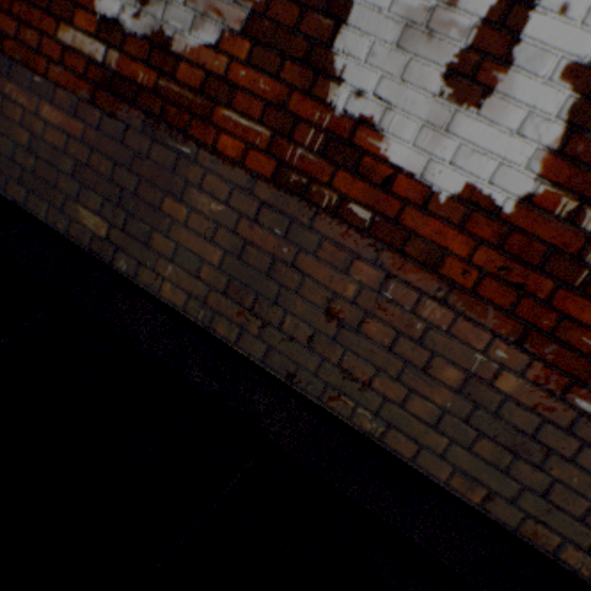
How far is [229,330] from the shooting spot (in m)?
2.62

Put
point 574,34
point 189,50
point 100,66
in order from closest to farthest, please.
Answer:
1. point 574,34
2. point 189,50
3. point 100,66

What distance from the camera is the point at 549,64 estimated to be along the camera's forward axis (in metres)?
2.01

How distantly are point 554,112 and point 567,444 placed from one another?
119 centimetres

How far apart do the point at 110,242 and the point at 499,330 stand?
186 centimetres

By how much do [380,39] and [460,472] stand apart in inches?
67.2

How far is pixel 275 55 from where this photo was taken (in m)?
2.38

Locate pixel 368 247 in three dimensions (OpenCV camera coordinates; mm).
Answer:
(291, -186, 2319)

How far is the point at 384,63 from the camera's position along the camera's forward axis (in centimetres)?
222

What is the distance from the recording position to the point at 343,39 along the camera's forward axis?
7.44 feet

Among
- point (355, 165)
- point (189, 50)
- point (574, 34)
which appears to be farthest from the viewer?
point (189, 50)

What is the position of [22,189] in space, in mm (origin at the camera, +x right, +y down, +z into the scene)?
(-1440, -552, 3018)

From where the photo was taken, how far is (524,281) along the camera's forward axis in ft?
6.91

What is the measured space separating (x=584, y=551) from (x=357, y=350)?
1.16 metres

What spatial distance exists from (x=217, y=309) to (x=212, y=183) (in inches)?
22.2

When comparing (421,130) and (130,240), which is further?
(130,240)

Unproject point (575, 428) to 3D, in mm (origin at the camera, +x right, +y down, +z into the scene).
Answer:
(1035, 497, 2088)

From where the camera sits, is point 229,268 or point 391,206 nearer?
point 391,206

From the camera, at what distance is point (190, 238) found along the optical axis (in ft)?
8.68

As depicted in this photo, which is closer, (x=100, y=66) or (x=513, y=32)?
(x=513, y=32)

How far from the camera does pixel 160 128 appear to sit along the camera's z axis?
2.64 m

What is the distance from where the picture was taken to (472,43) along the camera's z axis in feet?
6.86

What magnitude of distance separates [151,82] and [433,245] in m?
1.46
